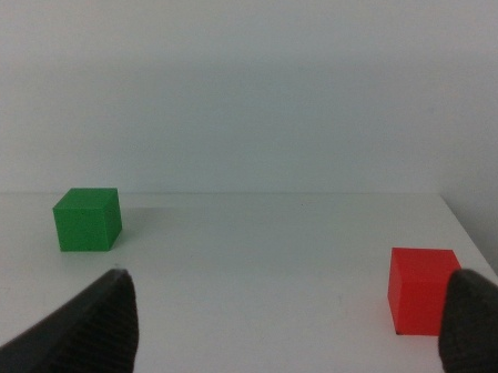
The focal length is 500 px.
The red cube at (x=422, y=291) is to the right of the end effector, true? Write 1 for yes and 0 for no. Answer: 1
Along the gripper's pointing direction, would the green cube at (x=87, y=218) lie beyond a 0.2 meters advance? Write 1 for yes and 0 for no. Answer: 1
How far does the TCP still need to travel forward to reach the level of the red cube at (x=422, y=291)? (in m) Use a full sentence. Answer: For the fingertips to be even with the red cube at (x=422, y=291), the arm must advance 0.230 meters.
